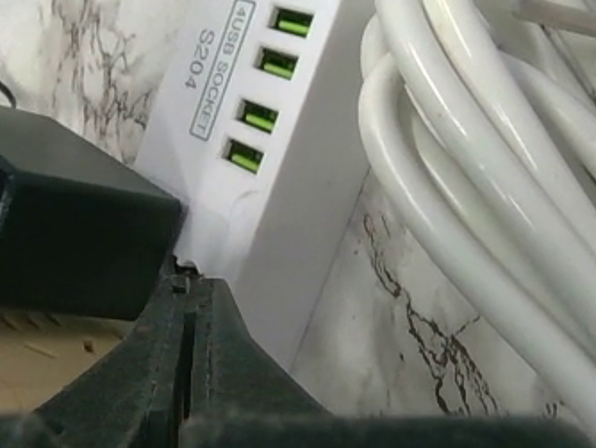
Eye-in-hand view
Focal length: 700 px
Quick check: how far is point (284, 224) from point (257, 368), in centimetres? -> about 6.5 cm
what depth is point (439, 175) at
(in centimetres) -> about 11.5 cm
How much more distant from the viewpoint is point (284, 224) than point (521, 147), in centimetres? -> about 4.7 cm
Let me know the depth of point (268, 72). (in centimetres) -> about 15.6 cm
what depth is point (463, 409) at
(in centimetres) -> about 15.2 cm
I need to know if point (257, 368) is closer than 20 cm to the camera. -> yes
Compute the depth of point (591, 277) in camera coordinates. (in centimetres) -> about 10.3 cm
